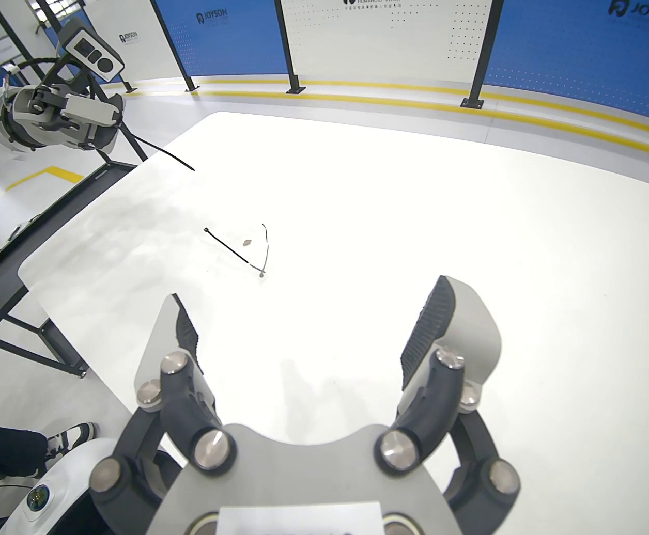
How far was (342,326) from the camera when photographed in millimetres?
272

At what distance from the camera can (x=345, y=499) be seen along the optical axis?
0.052m

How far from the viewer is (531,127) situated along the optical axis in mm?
1424

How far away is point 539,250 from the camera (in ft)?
0.960

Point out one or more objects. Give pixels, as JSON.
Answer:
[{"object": "loose zip ties", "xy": [228, 247]}, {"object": "held zip tie", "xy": [182, 162]}]

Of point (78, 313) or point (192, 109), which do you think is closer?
point (78, 313)

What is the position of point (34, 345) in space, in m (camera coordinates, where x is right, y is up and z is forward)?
(-1.151, -0.313, 0.894)

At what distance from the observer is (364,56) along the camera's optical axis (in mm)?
1549

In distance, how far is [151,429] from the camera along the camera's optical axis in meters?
0.073

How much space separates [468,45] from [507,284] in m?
1.755

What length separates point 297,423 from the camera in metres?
0.223

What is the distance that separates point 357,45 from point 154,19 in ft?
5.285

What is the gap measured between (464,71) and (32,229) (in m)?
2.189

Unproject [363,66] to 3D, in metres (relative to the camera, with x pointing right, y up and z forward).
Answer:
(0.255, 1.331, 1.608)

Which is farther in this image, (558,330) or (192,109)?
(192,109)

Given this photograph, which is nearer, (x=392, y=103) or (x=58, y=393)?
(x=58, y=393)

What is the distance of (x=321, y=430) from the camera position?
21.8 cm

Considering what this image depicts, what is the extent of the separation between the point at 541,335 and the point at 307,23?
6.697ft
